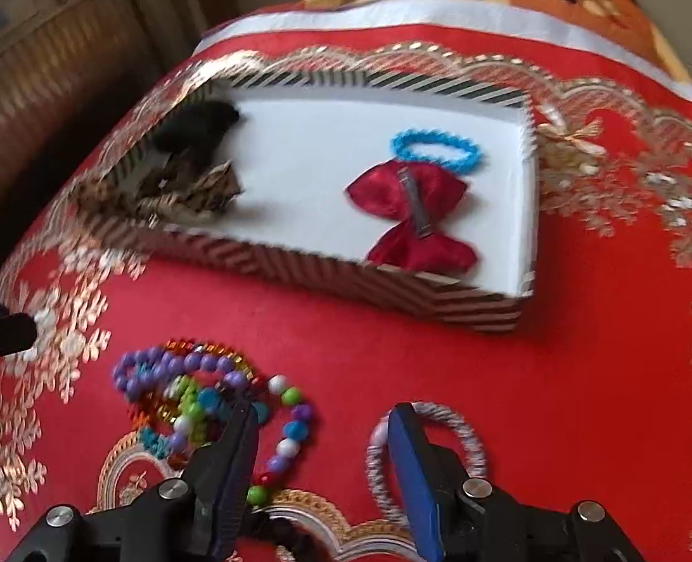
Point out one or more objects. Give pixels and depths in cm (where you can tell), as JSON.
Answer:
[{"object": "striped tray", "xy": [312, 261], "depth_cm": 20.0}, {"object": "silver woven ring", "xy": [470, 440]}, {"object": "desk", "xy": [628, 347], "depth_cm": 18.1}, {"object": "blue bead bracelet", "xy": [436, 149]}, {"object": "red bow", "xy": [414, 221], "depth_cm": 22.4}]

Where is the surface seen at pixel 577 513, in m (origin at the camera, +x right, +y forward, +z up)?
(0.053, 0.064, -0.049)

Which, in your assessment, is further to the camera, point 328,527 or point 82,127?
point 82,127

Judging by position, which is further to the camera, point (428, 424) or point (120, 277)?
point (120, 277)

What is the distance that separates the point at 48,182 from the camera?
45.8cm

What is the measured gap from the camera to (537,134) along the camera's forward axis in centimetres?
30.7

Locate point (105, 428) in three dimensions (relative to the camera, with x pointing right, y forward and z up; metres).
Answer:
(-0.142, 0.188, -0.086)

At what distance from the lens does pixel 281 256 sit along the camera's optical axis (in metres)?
0.207

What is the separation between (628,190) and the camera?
25.6 centimetres

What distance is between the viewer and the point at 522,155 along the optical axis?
0.867 ft

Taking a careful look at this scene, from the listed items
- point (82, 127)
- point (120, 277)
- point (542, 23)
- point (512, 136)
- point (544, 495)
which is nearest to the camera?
point (544, 495)

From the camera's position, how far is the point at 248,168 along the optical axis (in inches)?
12.31

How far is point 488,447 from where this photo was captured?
0.534ft

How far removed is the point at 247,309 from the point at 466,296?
12.5 cm

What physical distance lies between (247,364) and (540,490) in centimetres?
16.3

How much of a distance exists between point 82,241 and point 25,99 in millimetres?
330

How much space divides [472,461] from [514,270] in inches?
4.49

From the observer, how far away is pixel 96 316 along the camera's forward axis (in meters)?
0.241
